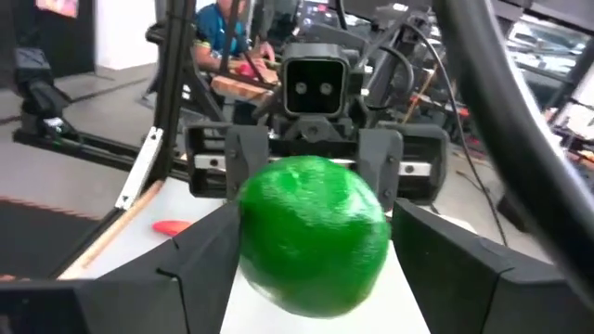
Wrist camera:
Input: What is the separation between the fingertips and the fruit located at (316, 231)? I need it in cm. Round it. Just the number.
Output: 1
